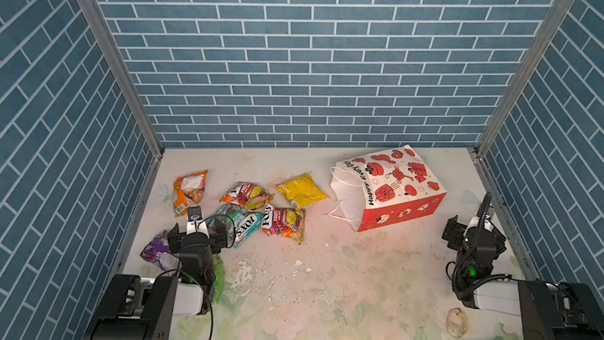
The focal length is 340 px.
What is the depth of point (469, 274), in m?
0.734
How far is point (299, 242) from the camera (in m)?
0.970
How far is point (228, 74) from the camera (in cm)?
105.3
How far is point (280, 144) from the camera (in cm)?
128.6
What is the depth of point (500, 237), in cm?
82.5
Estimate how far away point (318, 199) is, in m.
1.061
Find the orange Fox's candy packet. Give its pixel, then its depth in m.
(250, 196), 1.058 m
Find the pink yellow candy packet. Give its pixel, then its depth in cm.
(289, 221), 97.0 cm
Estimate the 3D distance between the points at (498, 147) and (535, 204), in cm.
28.5
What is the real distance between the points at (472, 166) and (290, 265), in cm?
74.2
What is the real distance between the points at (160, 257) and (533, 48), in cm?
119.1
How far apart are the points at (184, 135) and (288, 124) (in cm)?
38.7
